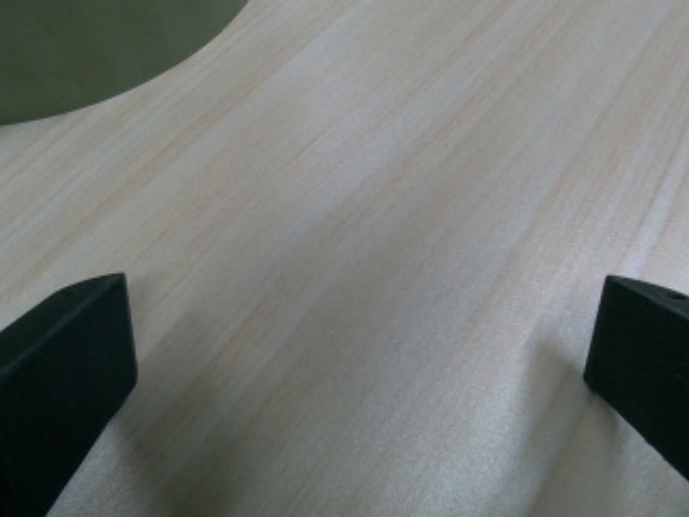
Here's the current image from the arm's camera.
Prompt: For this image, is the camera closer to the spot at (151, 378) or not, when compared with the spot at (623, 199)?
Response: Yes

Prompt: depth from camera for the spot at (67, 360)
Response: Around 2.5 in

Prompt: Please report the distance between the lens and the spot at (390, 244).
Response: Around 4.4 in

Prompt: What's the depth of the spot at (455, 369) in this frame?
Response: Around 4.0 in

